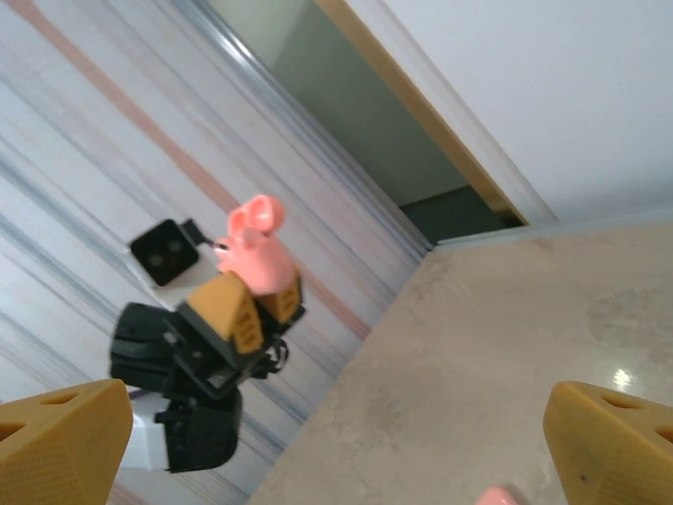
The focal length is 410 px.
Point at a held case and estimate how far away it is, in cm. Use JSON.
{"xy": [258, 254], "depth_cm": 22.2}
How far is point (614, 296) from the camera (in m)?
0.482
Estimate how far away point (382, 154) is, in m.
3.499
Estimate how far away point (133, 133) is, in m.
0.783
